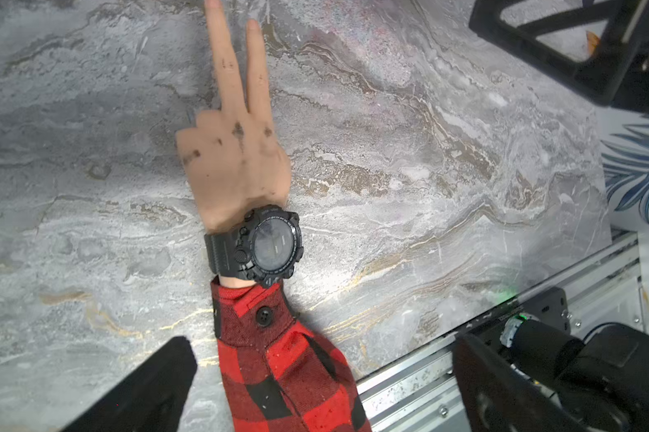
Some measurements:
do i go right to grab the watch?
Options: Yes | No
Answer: No
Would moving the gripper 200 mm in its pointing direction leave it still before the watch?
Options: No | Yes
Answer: No
